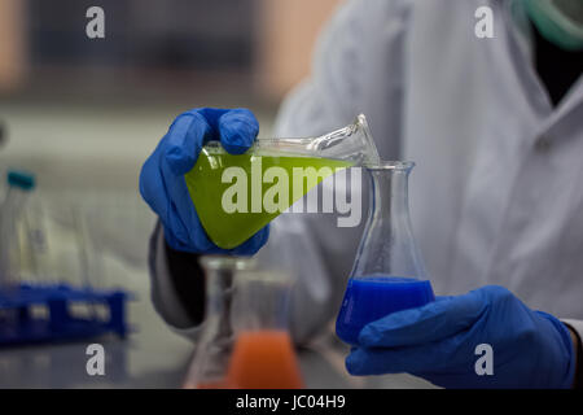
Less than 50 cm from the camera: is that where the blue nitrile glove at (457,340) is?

no

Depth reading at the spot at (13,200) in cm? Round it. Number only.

108

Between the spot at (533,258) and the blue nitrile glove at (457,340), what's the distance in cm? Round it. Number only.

33

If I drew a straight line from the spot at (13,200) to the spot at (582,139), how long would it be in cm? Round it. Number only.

60

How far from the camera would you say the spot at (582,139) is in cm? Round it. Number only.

105

